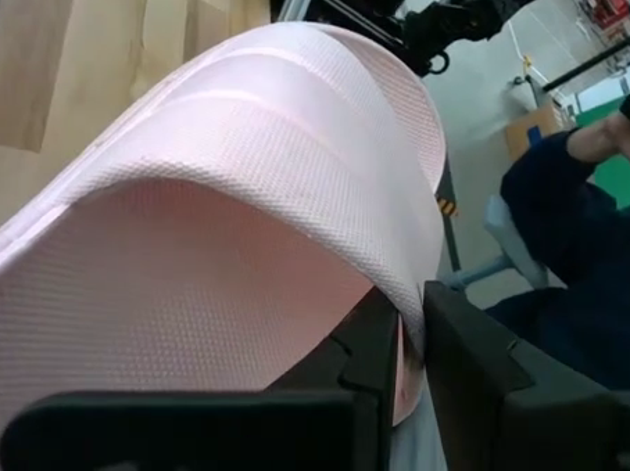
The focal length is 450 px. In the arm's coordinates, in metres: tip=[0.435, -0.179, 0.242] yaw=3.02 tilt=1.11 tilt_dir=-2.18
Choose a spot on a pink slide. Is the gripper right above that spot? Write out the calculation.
Pink slide: at (196, 251)
Spot straight below the gripper: (273, 360)
Gap right in the image ~ -0.035 m
Gap up in the image ~ 0.025 m
Image right, in the arm's axes = (cos(yaw), sin(yaw)) = (cos(3.02), sin(3.02)) = (-0.993, 0.121)
Image up, in the arm's axes = (-sin(yaw), cos(yaw)) = (-0.121, -0.993)
Move = gap right * image right + gap up * image up = -0.035 * (-0.993, 0.121) + 0.025 * (-0.121, -0.993) = (0.032, -0.029) m
Goal = tip + move = (0.435, -0.179) + (0.032, -0.029) = (0.467, -0.208) m
Distance to move = sqrt(0.032**2 + (-0.029)**2) = 0.043 m
Lined up (within 0.02 m)? 0.043 >= 0.02, so no
